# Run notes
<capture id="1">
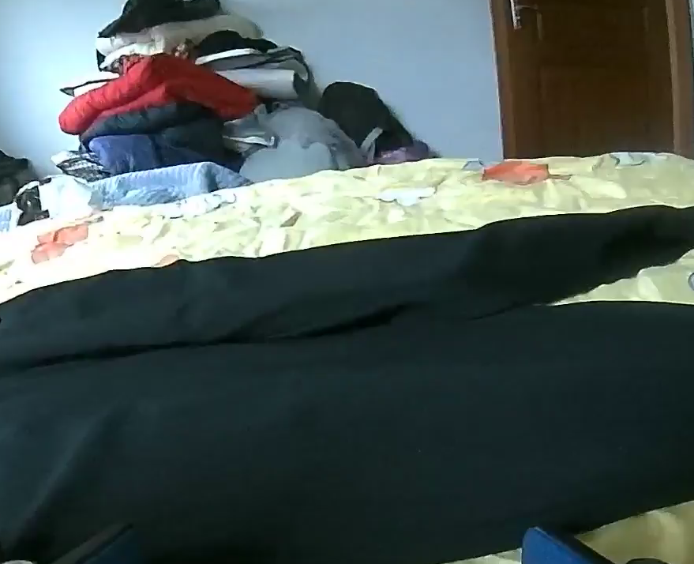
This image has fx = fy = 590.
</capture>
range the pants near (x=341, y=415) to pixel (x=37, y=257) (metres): 0.6
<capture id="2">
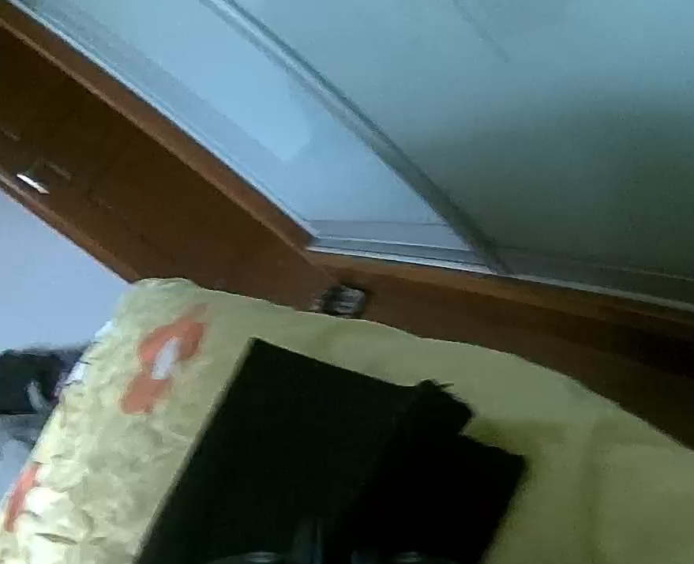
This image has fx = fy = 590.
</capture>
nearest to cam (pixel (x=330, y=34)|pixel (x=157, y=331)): pixel (x=157, y=331)
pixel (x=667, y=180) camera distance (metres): 0.5
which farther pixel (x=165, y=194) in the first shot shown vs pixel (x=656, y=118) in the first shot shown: pixel (x=656, y=118) in the first shot shown
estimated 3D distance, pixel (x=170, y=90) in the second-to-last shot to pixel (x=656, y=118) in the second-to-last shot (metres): 2.0
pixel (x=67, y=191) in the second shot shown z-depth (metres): 2.2
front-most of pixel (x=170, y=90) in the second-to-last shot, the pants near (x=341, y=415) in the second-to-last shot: pants near (x=341, y=415) in the second-to-last shot
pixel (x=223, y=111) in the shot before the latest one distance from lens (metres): 2.1
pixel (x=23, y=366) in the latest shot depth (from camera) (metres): 2.1
